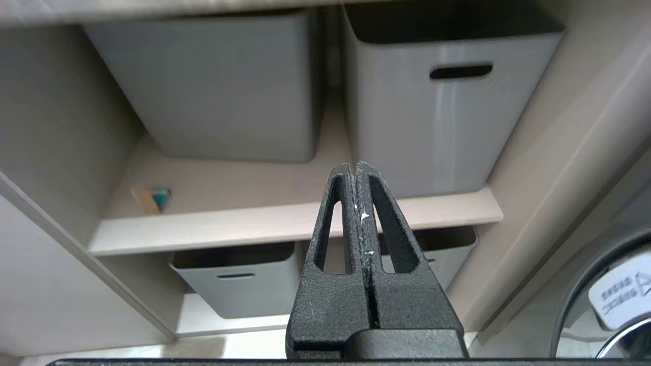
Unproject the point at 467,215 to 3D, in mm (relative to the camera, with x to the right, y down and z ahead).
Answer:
(244, 53, 562)

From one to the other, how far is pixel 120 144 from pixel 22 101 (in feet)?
0.735

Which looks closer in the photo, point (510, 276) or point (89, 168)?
point (89, 168)

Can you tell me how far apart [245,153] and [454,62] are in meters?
0.418

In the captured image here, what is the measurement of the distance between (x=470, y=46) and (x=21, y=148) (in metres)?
0.583

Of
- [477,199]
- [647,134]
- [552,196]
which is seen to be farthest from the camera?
[477,199]

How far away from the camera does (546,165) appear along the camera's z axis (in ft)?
1.450

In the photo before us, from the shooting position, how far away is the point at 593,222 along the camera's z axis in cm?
42.7

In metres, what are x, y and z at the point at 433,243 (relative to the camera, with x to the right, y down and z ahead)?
(0.239, 0.133, 0.731)

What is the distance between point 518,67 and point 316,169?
0.381m

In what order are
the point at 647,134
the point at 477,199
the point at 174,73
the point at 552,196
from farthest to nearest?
the point at 477,199 → the point at 174,73 → the point at 552,196 → the point at 647,134

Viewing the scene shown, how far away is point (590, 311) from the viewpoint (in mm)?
365

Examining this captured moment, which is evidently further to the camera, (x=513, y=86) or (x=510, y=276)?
(x=510, y=276)

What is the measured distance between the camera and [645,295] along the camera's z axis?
30.4cm

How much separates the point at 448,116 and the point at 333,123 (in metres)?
0.346

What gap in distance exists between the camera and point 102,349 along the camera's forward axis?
0.830 metres

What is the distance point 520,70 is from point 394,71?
0.158 metres

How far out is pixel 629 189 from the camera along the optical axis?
37.3 centimetres

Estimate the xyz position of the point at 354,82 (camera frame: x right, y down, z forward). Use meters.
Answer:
(0.037, -0.142, 0.447)

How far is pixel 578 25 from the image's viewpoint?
354 mm

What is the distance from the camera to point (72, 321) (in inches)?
26.85

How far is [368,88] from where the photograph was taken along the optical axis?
0.407 m

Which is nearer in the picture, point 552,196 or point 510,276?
point 552,196
